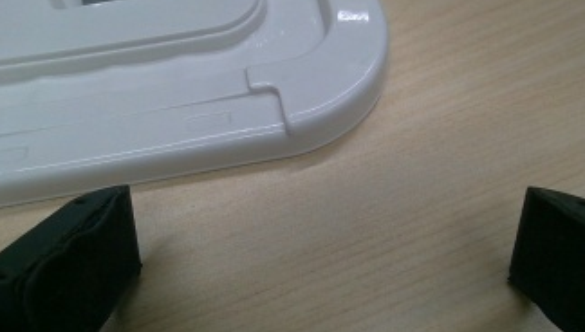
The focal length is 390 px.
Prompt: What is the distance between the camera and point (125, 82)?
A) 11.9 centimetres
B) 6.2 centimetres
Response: A

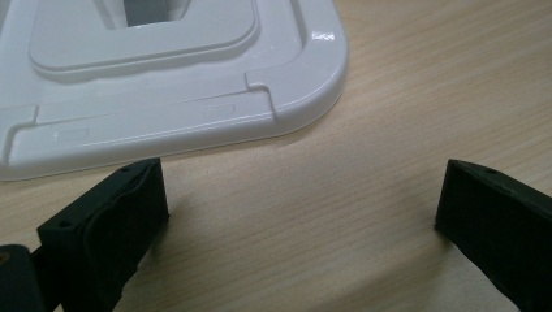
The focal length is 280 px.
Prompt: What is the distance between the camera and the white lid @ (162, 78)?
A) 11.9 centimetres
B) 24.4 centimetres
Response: A

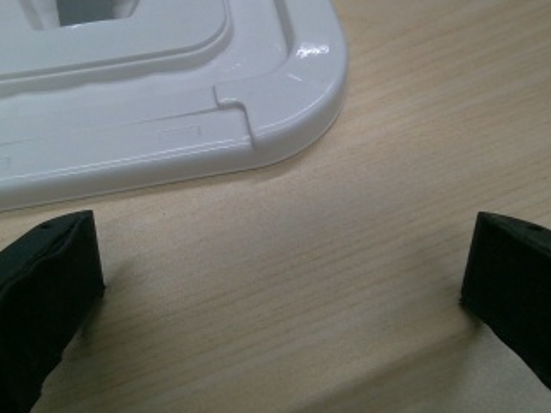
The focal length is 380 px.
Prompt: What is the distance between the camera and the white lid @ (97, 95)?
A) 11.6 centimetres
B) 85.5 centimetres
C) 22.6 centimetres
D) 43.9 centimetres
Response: A

